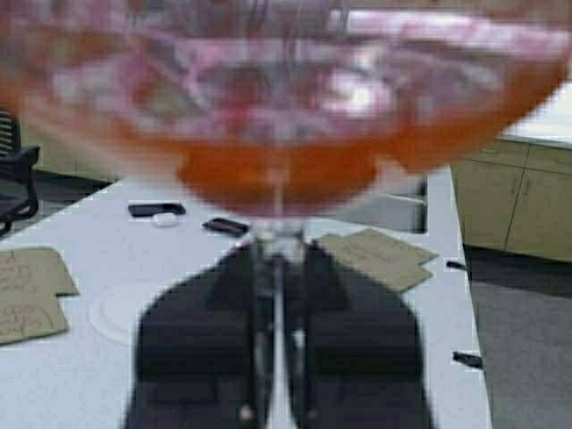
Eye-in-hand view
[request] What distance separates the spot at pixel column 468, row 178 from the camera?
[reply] That's 11.0 ft.
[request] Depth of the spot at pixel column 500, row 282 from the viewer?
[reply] Depth: 10.5 ft.
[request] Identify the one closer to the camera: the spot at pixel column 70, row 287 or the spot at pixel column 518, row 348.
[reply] The spot at pixel column 70, row 287 is closer to the camera.
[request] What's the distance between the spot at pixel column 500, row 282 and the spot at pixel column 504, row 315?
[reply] ~1.2 ft
